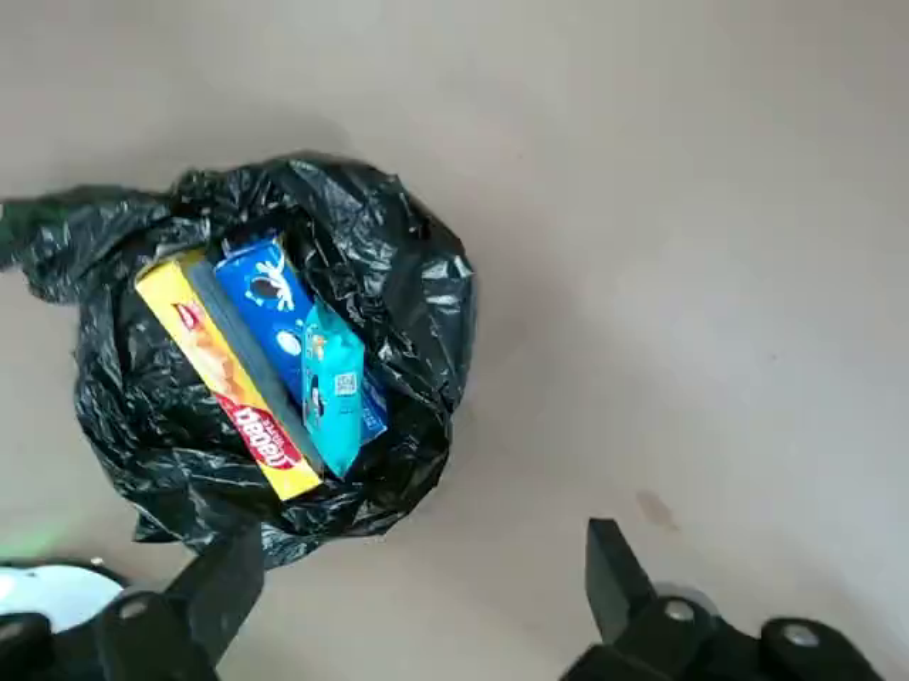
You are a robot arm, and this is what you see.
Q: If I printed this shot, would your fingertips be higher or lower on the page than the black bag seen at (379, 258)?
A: Lower
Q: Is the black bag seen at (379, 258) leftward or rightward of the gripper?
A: Left
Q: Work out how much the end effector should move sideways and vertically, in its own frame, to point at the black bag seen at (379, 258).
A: Left by 4.5 centimeters, up by 8.2 centimeters
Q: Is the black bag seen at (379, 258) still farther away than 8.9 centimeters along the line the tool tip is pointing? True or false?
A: True
